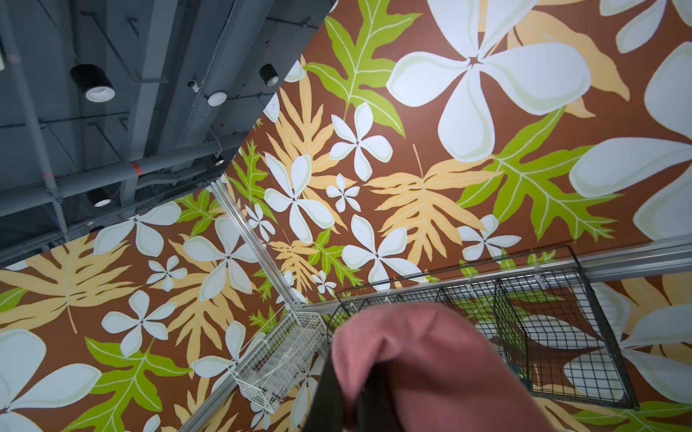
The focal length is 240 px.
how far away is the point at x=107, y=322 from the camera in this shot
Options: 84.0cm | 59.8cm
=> 59.8cm
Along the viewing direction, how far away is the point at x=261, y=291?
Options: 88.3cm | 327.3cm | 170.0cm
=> 88.3cm
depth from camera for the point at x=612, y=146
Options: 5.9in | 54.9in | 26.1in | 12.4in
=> 12.4in
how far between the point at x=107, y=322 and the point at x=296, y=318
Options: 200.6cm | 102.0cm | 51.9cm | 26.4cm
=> 51.9cm
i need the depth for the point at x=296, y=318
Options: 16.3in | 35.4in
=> 35.4in
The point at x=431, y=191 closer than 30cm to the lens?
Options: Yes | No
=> No
